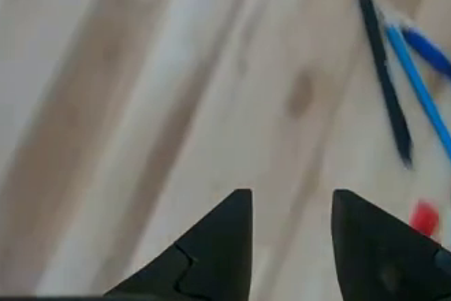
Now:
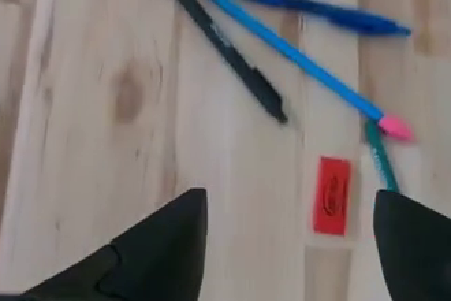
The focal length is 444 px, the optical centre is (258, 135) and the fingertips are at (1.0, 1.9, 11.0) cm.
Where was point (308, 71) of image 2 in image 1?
[435, 127]
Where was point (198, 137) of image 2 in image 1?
[342, 150]
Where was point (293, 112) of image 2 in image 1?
[415, 157]
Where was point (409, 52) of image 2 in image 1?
out of view
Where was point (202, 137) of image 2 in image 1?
[345, 151]
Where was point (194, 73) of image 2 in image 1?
[357, 95]
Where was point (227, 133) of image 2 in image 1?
[363, 155]
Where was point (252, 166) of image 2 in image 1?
[372, 188]
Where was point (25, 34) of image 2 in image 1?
[238, 5]
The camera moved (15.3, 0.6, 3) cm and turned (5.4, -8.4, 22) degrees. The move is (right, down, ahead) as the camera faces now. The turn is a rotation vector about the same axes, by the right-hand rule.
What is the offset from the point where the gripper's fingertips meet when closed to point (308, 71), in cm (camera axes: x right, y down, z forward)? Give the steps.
Match in image 1: (435, 127)
Lens distortion: small
Without the rotation = (435, 127) rotated by (-5.4, 8.4, -22) degrees = (504, 86)
Disparity in x = 504 - 308 = 196 px
Pixels from centre = 504 - 258 = 246 px
Depth = (focal length · move right - pixels from centre · move ahead) / disparity = (444 · 15.3 - 246 · 3) / 196 = (6793.2 - 738) / 196 = 6055.2 / 196 = 30.9 cm
Right of the camera = (x - centre x) · depth / focal length = (308 - 258) · 30.9 / 444 = 3.5 cm
Down from the camera = (y - centre y) · depth / focal length = (71 - 135) · 30.9 / 444 = -4.5 cm
From the fingertips = (right, down, depth) - fingertips = (3.5, -4.5, 30.9) - (1.0, 1.9, 11.0) = (2.5, -6.4, 19.9) cm
Between the fingers? no
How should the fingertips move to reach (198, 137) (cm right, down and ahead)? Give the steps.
Match in image 1: (342, 150)
Lens distortion: small
Without the rotation = (342, 150) rotated by (-5.4, 8.4, -22) degrees = (418, 146)
Disparity in x = 418 - 198 = 220 px
Pixels from centre = 418 - 258 = 160 px
Depth = (focal length · move right - pixels from centre · move ahead) / disparity = (444 · 15.3 - 160 · 3) / 220 = (6793.2 - 480) / 220 = 6313.2 / 220 = 28.7 cm
Right of the camera = (x - centre x) · depth / focal length = (198 - 258) · 28.7 / 444 = -3.9 cm
Down from the camera = (y - centre y) · depth / focal length = (137 - 135) · 28.7 / 444 = 0.1 cm
From the fingertips = (right, down, depth) - fingertips = (-3.9, 0.1, 28.7) - (1.0, 1.9, 11.0) = (-4.9, -1.8, 17.7) cm
Between the fingers? no
